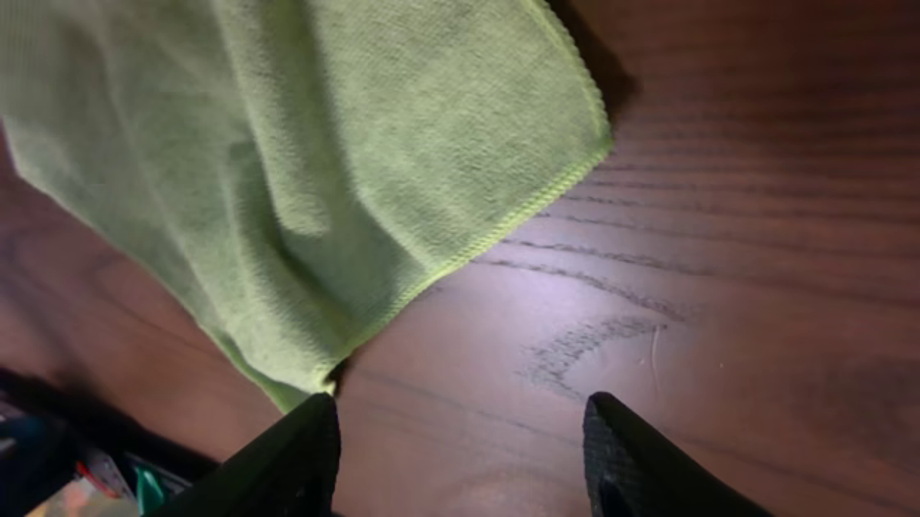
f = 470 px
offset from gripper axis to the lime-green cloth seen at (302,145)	5.4cm left / 3.9cm up
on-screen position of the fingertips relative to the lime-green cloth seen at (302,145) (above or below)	below
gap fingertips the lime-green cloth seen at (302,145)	11.4cm
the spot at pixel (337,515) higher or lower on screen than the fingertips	lower
